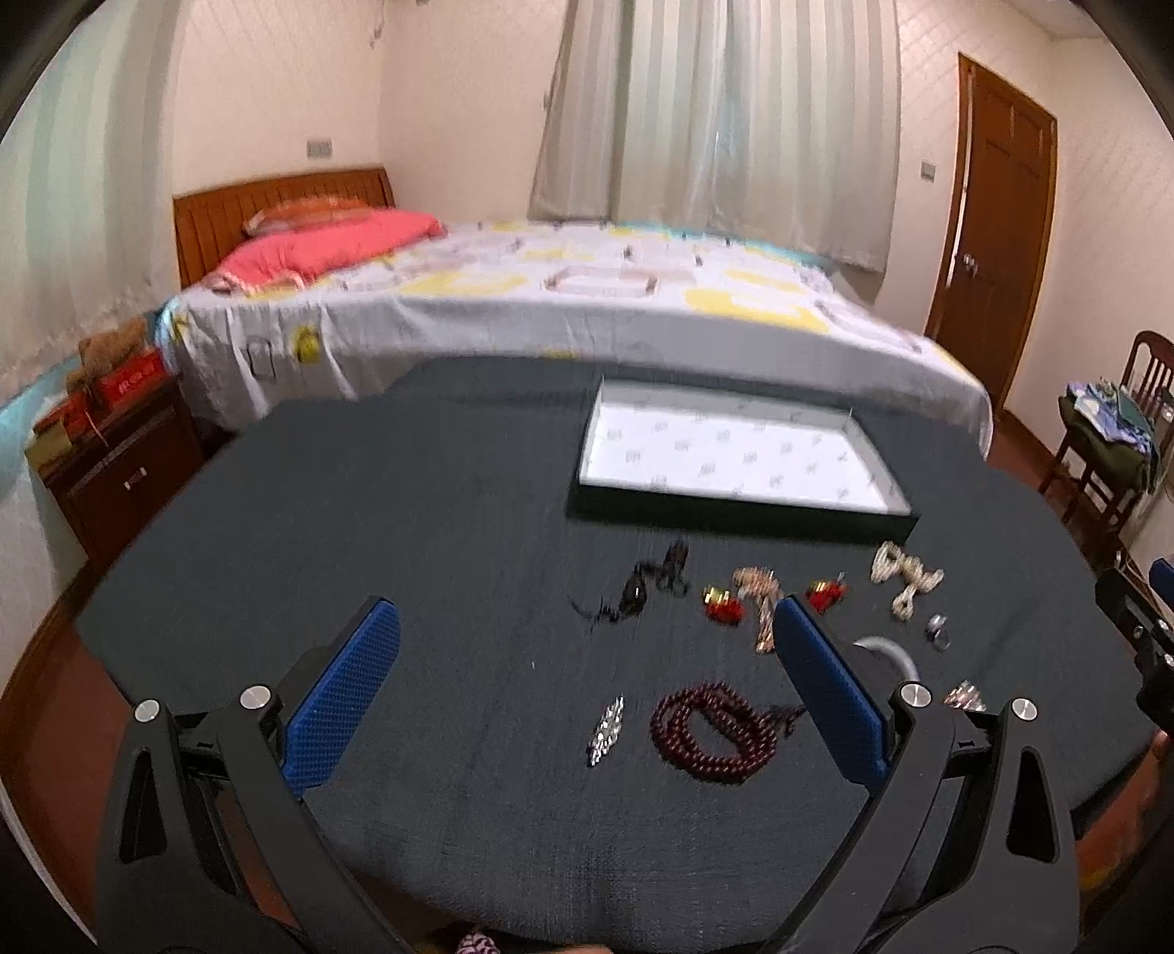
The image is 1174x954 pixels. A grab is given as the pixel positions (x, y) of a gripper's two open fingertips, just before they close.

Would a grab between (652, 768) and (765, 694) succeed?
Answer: Yes

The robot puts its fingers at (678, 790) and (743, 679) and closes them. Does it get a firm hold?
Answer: Yes

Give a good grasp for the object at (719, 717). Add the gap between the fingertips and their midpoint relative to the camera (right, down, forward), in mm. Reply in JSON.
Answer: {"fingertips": [[701, 790], [732, 679]], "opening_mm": 78, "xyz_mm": [76, 150, 226]}

